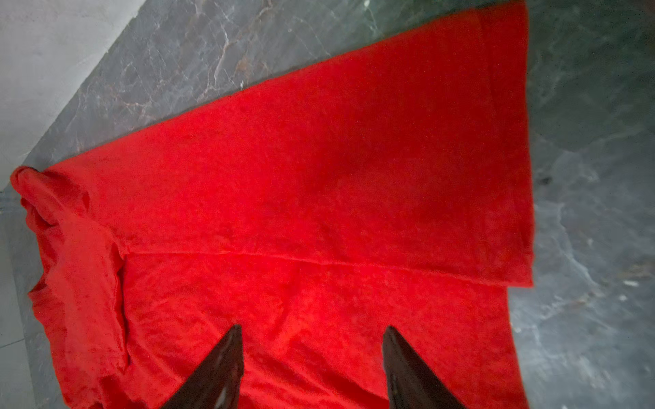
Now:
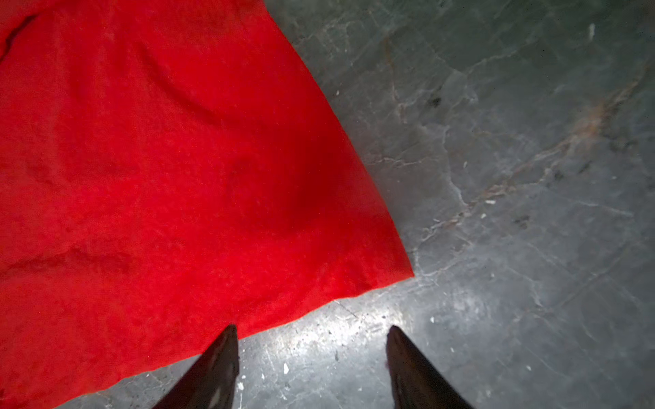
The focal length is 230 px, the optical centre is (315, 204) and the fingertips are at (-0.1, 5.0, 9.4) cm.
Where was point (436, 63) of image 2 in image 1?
[542, 146]
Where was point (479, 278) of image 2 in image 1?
[627, 369]
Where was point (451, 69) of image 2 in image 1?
[561, 150]
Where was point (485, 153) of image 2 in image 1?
[617, 230]
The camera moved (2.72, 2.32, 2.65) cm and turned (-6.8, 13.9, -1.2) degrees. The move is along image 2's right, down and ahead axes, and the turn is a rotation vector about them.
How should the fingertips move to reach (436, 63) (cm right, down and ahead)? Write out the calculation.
Same point in image 1: (542, 146)
Lens distortion: small
Corrected for the turn = (542, 146) rotated by (6.8, -13.9, 1.2) degrees = (458, 133)
Parallax in y = 133 - 63 = 70 px
Pixels from centre = 133 - 204 = -71 px
Depth = (focal length · move down - pixels from centre · move ahead) / parallax = (230 · 2.32 - (-71) · 2.65) / 70 = (533.6 - (-188.15)) / 70 = 721.75 / 70 = 10.3 cm
Right of the camera ≈ 5.5 cm
Down from the camera ≈ -5.9 cm
Offset = (right, down, depth) - fingertips = (5.5, -5.9, 10.3) - (-0.1, 5.0, 9.4) = (5.6, -10.9, 0.9) cm
Between the fingers? no
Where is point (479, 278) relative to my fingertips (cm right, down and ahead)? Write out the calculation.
Same point in image 1: (627, 369)
Lens distortion: small, but non-square pixels can throw off triangulation
Estimated depth ≈ 12.3 cm
Right of the camera ≈ 8.9 cm
Down from the camera ≈ 3.7 cm
Offset = (right, down, depth) - fingertips = (8.9, 3.7, 12.3) - (-0.1, 5.0, 9.4) = (9.0, -1.3, 2.9) cm
Between the fingers? no
